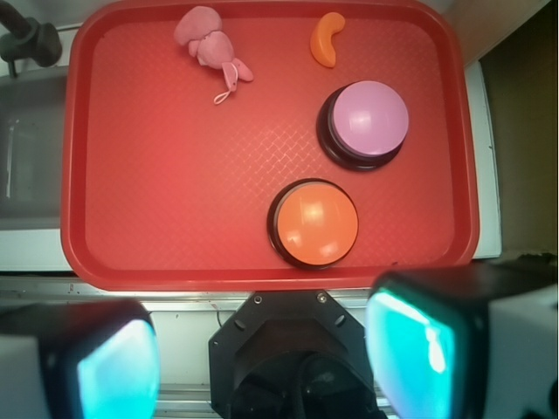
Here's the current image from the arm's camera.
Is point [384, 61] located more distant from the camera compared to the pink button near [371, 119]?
yes

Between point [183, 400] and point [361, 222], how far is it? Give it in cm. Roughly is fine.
That's roughly 25 cm.

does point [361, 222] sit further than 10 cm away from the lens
yes

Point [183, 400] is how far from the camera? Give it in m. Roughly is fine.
It's about 0.27 m away.

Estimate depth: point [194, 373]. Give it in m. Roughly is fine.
0.28 m from the camera.

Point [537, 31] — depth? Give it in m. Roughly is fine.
Maybe 0.23 m.

